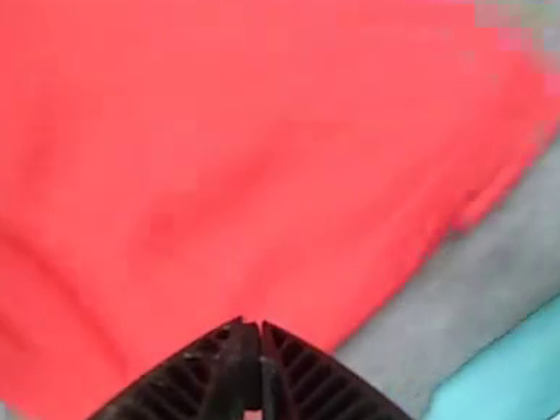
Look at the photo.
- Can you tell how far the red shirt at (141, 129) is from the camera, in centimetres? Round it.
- 21 cm
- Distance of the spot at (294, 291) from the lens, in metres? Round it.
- 0.22 m
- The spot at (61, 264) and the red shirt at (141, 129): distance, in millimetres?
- 54 mm
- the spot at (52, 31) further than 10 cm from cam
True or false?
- True
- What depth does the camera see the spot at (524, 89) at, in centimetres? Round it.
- 20 cm
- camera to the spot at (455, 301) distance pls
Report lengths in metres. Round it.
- 0.22 m
